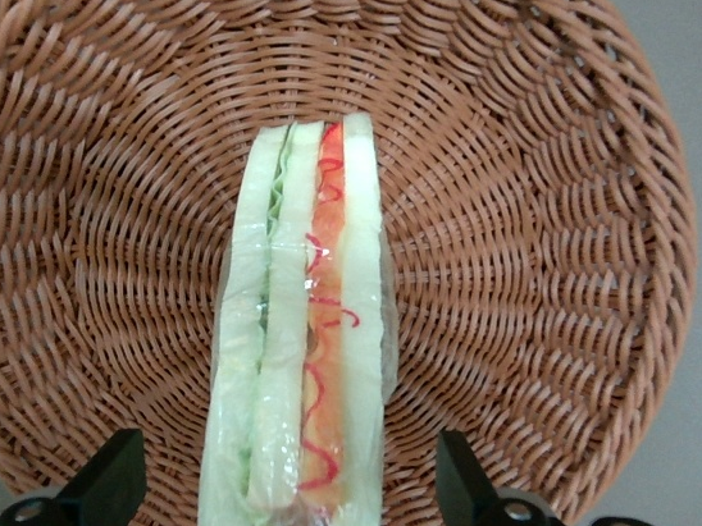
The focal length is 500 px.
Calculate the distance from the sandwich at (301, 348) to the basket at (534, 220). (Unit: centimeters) My estimate is 13.5 cm.
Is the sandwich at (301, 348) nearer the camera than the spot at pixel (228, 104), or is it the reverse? Looks like the sandwich at (301, 348).
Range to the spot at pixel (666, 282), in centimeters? The camera is 18.0 cm from the spot at pixel (666, 282).
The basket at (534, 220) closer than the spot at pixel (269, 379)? nope
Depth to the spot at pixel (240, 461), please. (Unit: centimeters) It's roughly 12.4 cm from the lens.
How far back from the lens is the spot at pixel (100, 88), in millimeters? It's about 202 mm away.
